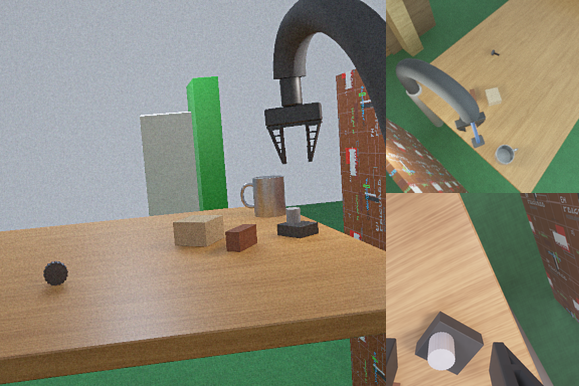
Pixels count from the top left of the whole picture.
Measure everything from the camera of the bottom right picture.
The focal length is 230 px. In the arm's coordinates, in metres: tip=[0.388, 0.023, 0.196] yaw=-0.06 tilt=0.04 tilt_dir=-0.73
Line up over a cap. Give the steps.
Cap: pixel (441, 351)
Where the gripper would land: (443, 267)
Gap right in the image: about -0.001 m
Gap up in the image: about -0.072 m
Image right, in the arm's axes = (cos(yaw), sin(yaw)) = (cos(-0.06), sin(-0.06)) = (0.998, -0.060)
Image up, in the arm's axes = (-sin(yaw), cos(yaw)) = (0.060, 0.998)
Move = gap right * image right + gap up * image up = -0.001 * (0.998, -0.060) + (-0.072) * (0.060, 0.998) = (-0.005, -0.072) m
Target = tip + move = (0.388, 0.023) + (-0.005, -0.072) = (0.383, -0.049) m
Distance to move = sqrt((-0.005)^2 + (-0.072)^2) = 0.072 m
Already lined up (within 0.02 m)? 0.072 >= 0.02, so no
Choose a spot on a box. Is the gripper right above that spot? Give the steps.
Box: pixel (460, 336)
Where the gripper would land: (443, 267)
Gap right in the image: about 0.021 m
Gap up in the image: about -0.074 m
Image right, in the arm's axes = (cos(yaw), sin(yaw)) = (cos(-0.06), sin(-0.06)) = (0.998, -0.060)
Image up, in the arm's axes = (-sin(yaw), cos(yaw)) = (0.060, 0.998)
Move = gap right * image right + gap up * image up = 0.021 * (0.998, -0.060) + (-0.074) * (0.060, 0.998) = (0.017, -0.075) m
Target = tip + move = (0.388, 0.023) + (0.017, -0.075) = (0.405, -0.052) m
Distance to move = sqrt(0.017^2 + (-0.075)^2) = 0.077 m
Lined up (within 0.02 m)? 0.077 >= 0.02, so no
